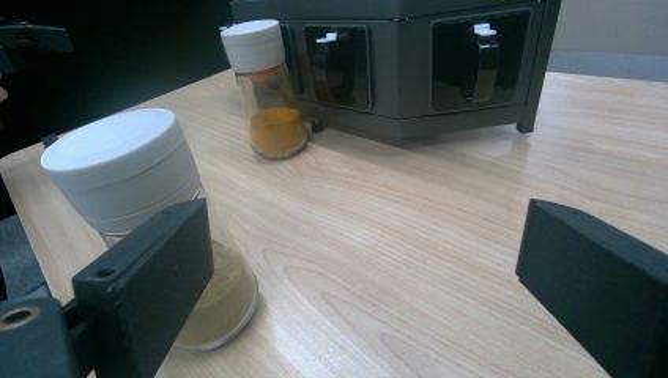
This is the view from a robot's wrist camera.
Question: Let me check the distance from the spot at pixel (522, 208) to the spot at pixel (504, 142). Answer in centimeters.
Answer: About 10.4 centimeters, straight-line.

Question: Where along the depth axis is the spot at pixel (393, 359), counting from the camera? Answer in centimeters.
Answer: Its depth is about 18.0 centimeters.

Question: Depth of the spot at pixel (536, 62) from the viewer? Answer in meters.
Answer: I'd say 0.298 meters.

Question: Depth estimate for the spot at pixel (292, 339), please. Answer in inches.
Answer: The camera is 7.8 inches from the spot at pixel (292, 339).

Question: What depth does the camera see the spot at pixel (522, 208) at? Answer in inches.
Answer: That's 10.2 inches.

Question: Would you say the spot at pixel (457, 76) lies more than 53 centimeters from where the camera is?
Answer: no

